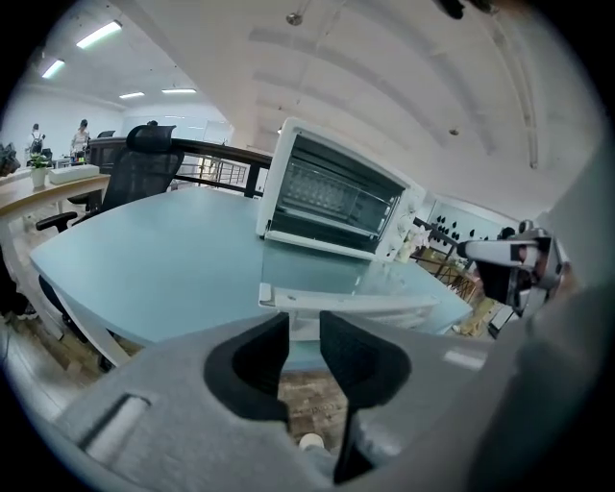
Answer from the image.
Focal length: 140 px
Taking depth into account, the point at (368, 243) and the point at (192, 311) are 43 cm apart.
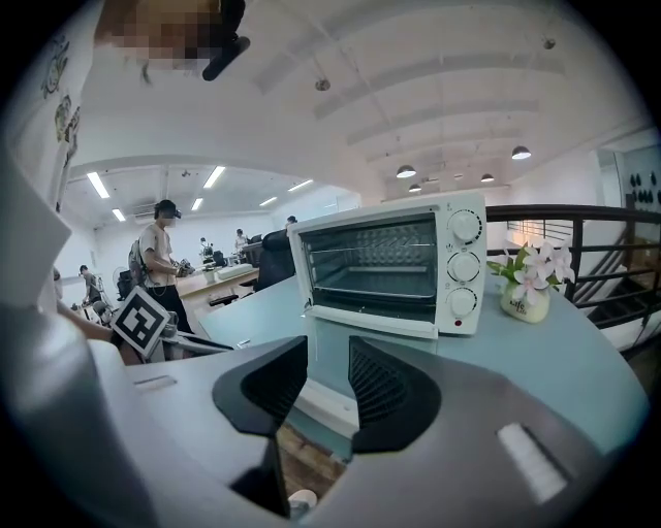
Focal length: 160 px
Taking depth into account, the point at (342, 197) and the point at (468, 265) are 540 cm apart.
